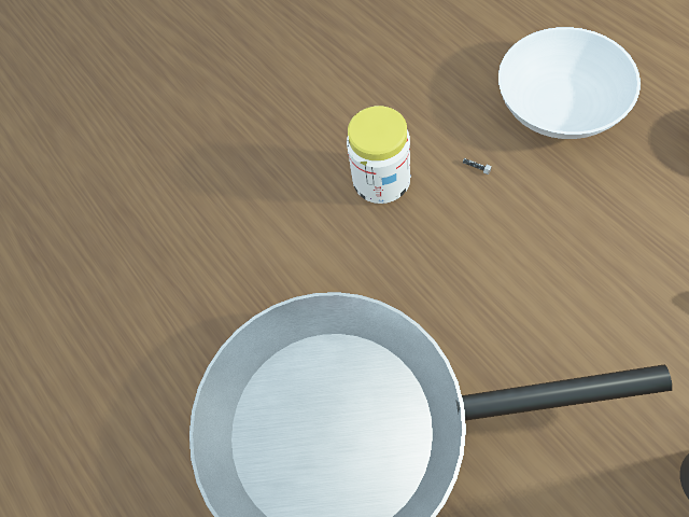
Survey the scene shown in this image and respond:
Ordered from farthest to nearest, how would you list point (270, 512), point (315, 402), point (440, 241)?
point (440, 241)
point (315, 402)
point (270, 512)

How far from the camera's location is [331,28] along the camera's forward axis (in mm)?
826

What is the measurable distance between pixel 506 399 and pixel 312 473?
0.185 metres

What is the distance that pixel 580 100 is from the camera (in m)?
0.735

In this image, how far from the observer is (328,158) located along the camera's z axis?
73.9cm

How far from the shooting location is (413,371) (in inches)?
24.24

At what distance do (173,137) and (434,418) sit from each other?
17.47 inches

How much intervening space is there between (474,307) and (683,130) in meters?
0.310

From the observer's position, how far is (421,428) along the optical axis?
595 millimetres

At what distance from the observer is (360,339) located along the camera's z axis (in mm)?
638

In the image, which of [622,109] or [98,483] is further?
[622,109]

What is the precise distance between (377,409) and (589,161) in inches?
13.88

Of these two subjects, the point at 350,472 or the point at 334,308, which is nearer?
the point at 350,472

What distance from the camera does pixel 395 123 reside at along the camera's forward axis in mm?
635

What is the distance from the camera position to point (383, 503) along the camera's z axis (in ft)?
1.870

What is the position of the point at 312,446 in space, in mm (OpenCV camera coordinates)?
(-29, 172, 598)

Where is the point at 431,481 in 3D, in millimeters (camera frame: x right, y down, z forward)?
(74, 191, 560)
